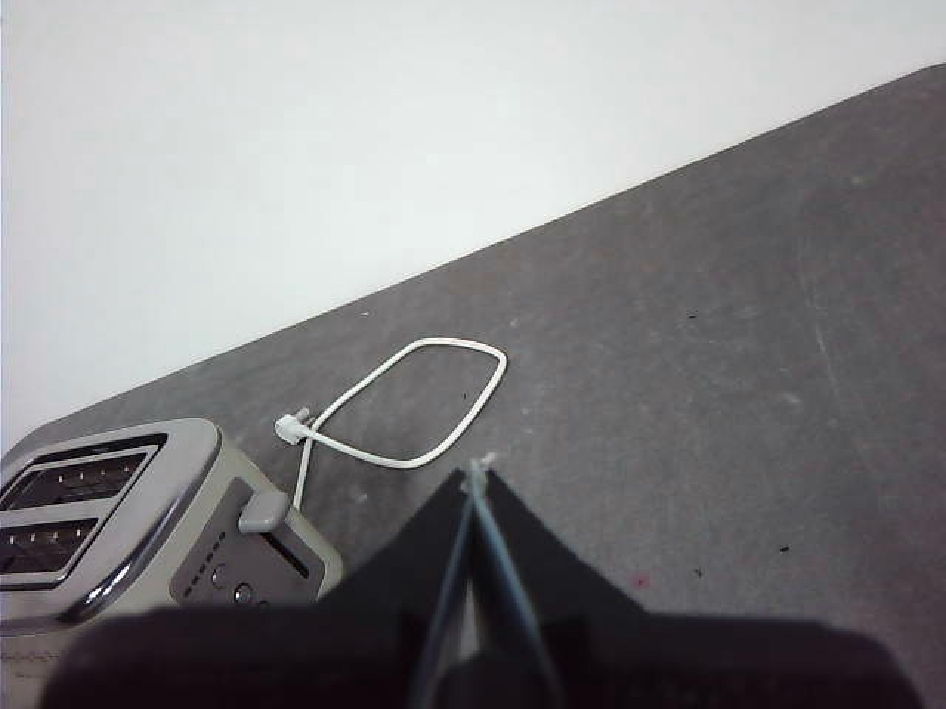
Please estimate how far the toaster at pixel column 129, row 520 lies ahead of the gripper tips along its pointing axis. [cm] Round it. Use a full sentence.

The axial distance from the jaws to the toaster at pixel column 129, row 520 is 21 cm.

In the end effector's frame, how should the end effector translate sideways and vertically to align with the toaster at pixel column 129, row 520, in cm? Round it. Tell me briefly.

You'd move 20 cm to the left and 16 cm down.

